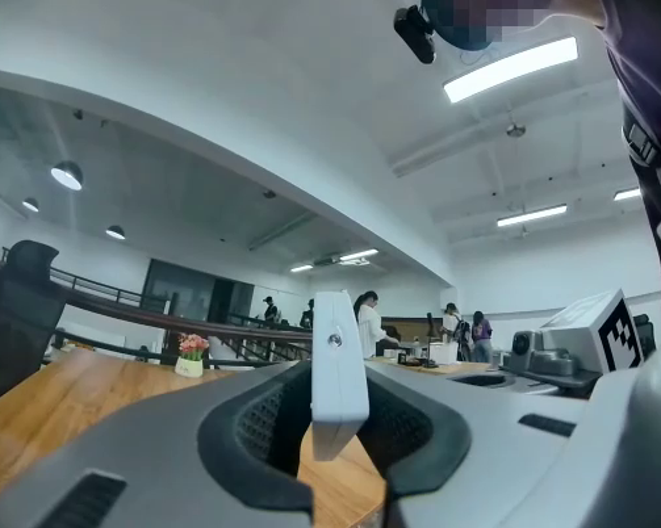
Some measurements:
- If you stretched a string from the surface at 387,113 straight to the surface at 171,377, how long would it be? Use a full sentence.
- The straight-line distance between the surface at 387,113 and the surface at 171,377 is 3.54 m.
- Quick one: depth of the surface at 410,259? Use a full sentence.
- Measured from the camera, the surface at 410,259 is 3.26 m away.
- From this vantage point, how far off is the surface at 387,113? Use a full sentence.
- Relative to the camera, the surface at 387,113 sits at a depth of 2.42 m.
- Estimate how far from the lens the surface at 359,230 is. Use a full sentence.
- The z-distance from the camera to the surface at 359,230 is 2.47 m.
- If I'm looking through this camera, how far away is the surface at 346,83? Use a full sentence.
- The z-distance from the camera to the surface at 346,83 is 2.07 m.
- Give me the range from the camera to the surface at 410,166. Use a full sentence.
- The distance between the lens and the surface at 410,166 is 3.02 m.
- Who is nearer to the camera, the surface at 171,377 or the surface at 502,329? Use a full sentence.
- In the depth comparison of the surface at 171,377 and the surface at 502,329, the closer one is the surface at 171,377.
